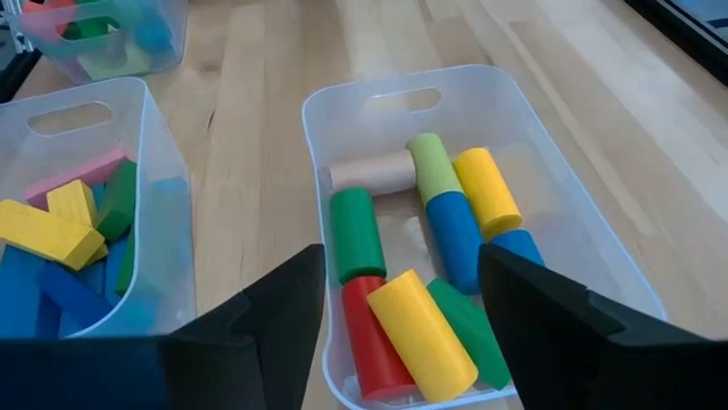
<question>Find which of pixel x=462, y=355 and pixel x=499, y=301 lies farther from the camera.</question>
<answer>Pixel x=462, y=355.</answer>
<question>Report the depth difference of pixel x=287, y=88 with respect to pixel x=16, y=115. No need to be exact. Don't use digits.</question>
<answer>Five inches.</answer>
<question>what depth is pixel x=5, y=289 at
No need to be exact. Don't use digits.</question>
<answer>Nine inches.</answer>
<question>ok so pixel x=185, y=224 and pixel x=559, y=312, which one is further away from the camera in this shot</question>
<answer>Pixel x=185, y=224.</answer>
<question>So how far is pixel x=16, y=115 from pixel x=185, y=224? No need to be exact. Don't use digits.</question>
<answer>Six inches.</answer>
